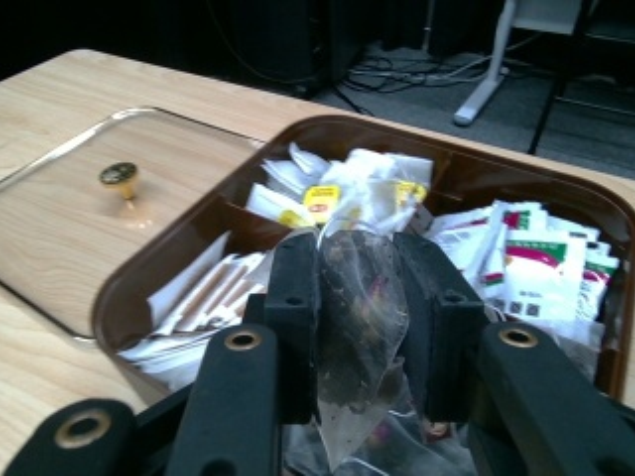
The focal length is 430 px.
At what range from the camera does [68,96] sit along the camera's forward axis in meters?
0.544

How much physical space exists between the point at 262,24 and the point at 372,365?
1721 mm

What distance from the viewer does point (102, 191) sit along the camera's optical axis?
40.1cm

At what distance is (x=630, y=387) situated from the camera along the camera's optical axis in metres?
0.251

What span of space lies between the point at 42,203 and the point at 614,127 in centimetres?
187.8

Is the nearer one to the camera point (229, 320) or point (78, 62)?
point (229, 320)

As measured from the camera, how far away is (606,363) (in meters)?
0.207

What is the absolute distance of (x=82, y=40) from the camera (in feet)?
4.253

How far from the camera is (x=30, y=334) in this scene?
29.3 centimetres

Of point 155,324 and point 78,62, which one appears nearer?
point 155,324

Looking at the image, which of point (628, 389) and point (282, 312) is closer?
point (282, 312)

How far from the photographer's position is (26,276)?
0.331 m

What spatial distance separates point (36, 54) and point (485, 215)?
1.367 metres

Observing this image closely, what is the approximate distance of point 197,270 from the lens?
0.270 metres

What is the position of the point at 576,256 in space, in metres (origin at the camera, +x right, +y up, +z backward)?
(0.155, -0.011, -0.257)

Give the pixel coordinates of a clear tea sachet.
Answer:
(354, 306)

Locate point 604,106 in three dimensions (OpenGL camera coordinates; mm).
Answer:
(1137, 523, -1699)

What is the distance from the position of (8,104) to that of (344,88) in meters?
1.569
